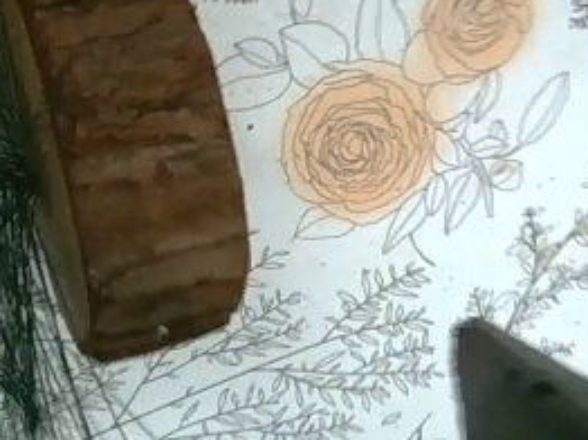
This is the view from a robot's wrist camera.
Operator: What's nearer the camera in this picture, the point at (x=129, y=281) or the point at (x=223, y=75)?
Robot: The point at (x=129, y=281)
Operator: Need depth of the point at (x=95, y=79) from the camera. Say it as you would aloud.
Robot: Thirteen centimetres
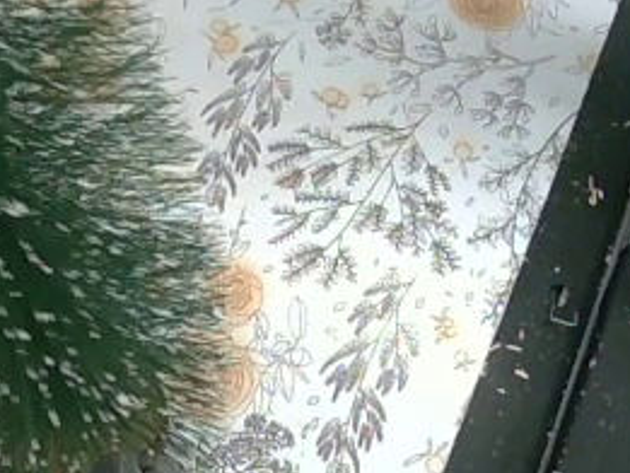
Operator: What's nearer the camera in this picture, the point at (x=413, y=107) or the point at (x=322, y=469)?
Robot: The point at (x=322, y=469)
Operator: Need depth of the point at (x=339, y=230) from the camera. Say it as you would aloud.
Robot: Forty-five centimetres
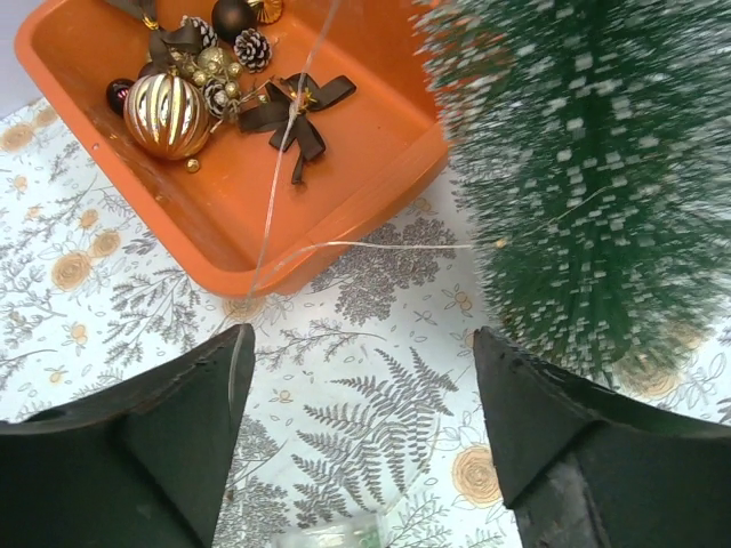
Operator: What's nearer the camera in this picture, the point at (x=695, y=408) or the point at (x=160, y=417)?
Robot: The point at (x=160, y=417)
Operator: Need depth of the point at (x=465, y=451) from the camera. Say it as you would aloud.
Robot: Thirty-three centimetres
